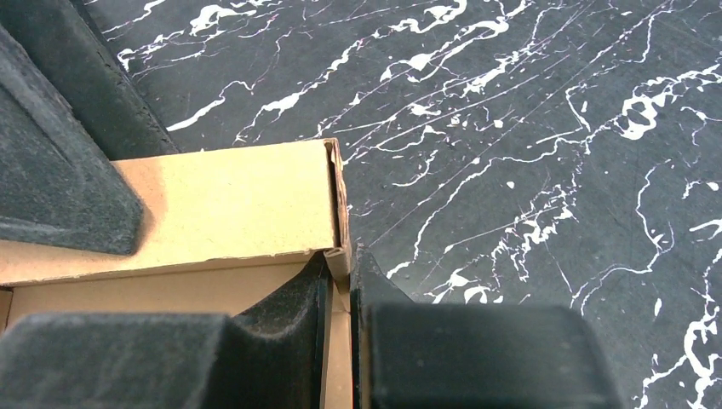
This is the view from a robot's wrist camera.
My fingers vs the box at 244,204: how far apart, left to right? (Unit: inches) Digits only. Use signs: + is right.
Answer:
-0.8
